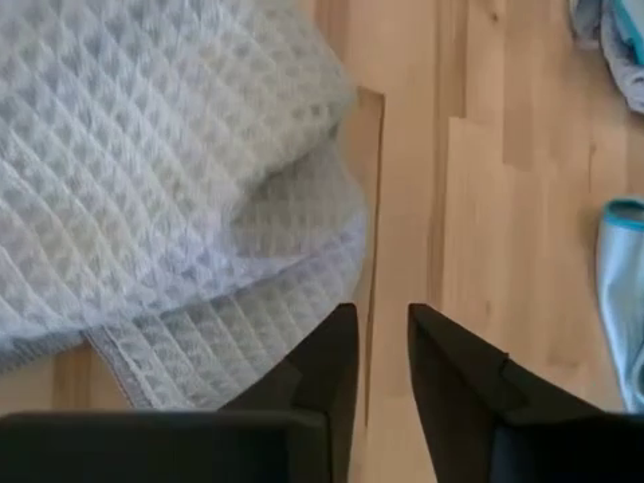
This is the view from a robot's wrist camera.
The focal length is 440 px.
**Of the spot at pixel column 42, row 377 and the towel at pixel column 113, row 160, which sits deeper in the scene?**
the spot at pixel column 42, row 377

**If you measured straight from the towel at pixel column 113, row 160 to the spot at pixel column 411, row 462 with a ruler, what would you get?**
19.4 centimeters

**Need depth of the spot at pixel column 411, row 462 from the camera.**
21.7 centimeters

**Distance of the spot at pixel column 161, row 124 from the lens?**
12.2 centimeters

**I'd like the distance from the camera to the spot at pixel column 384, row 223.**
22.0 centimeters

**Estimate depth: the spot at pixel column 387, row 379.**
21.5 centimeters

**Estimate how far from the lens the spot at pixel column 63, row 259 is.**
12.3 centimeters

